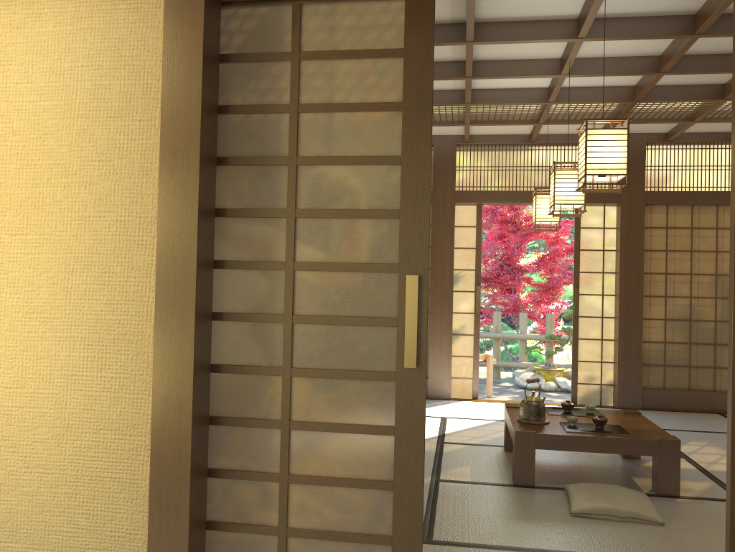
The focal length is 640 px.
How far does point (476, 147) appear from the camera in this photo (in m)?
7.27

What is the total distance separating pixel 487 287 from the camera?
10379 millimetres

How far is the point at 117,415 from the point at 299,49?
1.38m

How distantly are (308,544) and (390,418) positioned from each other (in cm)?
51

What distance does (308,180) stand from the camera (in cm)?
218

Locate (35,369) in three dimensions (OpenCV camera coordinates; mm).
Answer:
(-1131, 317, 2169)

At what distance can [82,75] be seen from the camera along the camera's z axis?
7.11 feet

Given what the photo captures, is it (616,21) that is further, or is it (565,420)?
(565,420)

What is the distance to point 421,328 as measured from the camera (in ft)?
6.88

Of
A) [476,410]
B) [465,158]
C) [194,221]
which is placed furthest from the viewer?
[465,158]

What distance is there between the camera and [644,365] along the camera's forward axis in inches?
273

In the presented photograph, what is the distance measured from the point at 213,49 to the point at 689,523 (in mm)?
3372

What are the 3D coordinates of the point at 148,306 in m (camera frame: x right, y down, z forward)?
(-0.73, 0.10, 2.11)

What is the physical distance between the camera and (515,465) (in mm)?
4065

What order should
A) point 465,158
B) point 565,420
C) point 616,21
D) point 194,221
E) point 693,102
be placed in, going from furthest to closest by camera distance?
1. point 465,158
2. point 693,102
3. point 565,420
4. point 616,21
5. point 194,221

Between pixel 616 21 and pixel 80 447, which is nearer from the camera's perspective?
pixel 80 447

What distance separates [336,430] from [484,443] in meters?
3.30

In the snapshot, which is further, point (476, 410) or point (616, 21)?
point (476, 410)

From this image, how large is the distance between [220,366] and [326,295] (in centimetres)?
45

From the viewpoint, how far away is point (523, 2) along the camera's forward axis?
395 centimetres

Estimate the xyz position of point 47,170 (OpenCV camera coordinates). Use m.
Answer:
(-1.10, -0.36, 2.18)

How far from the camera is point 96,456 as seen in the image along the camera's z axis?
213 cm

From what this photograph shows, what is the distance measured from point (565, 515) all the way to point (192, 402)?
2428 mm
